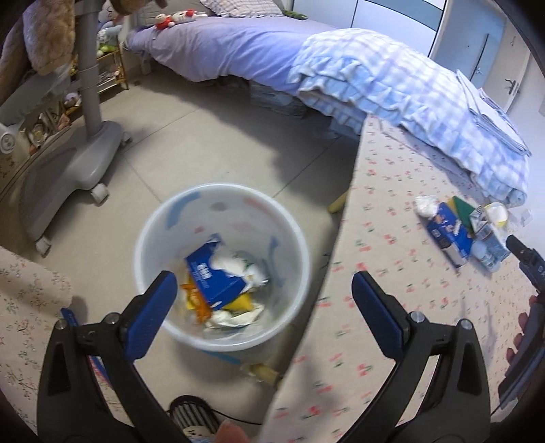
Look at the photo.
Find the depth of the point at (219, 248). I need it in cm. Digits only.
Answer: 34.4
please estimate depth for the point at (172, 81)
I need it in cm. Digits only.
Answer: 104.3
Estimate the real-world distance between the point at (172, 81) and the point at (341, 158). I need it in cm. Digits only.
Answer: 111.5
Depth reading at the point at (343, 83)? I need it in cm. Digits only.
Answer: 38.5
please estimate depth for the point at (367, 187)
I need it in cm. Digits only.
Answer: 26.5
